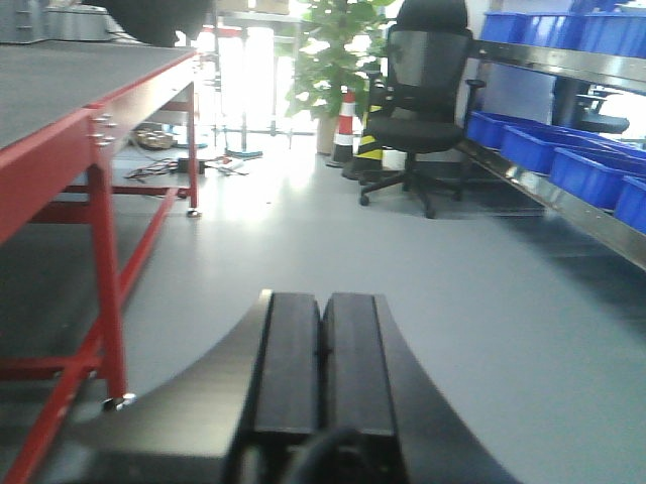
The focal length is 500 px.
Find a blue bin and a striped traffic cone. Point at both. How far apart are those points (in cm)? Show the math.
Blue bin: at (631, 204), depth ≈ 173.3 cm
Striped traffic cone: at (341, 151), depth ≈ 351.7 cm
Offset in the image plane ≈ 98.0 cm
Depth offset = 351.7 − 173.3 = 178.4 cm
Distance = √(offset in the image plane² + depth offset²) = √(98.0² + 178.4²) = 203.5 cm
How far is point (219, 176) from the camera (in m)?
3.173
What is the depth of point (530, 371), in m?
1.528
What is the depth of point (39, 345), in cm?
150.7
